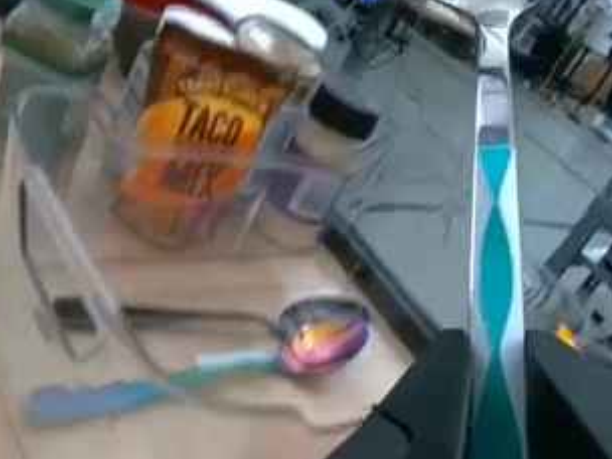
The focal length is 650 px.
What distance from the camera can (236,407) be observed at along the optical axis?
0.327m

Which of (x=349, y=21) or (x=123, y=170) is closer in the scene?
(x=123, y=170)

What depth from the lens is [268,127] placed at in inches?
15.55

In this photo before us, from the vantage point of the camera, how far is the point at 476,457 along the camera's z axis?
83 mm

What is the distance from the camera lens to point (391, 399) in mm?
77

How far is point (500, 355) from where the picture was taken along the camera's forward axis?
0.091m

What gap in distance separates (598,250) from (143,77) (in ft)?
9.139

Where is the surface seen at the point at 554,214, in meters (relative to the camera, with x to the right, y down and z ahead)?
(1.433, -0.090, 3.567)

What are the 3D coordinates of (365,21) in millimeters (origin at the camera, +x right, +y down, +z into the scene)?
(307, -1045, 3280)

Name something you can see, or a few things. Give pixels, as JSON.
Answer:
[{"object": "spoon", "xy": [486, 1]}]

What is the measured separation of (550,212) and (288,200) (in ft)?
11.263

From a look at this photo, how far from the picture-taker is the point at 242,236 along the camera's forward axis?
1.409ft

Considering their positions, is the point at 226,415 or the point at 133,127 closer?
the point at 226,415

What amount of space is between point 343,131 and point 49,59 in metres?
0.166

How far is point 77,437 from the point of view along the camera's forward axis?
0.921 ft

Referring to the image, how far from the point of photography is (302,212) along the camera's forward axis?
17.66 inches

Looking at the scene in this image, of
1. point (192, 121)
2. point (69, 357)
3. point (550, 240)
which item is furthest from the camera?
point (550, 240)

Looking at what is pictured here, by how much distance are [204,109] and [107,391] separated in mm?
155
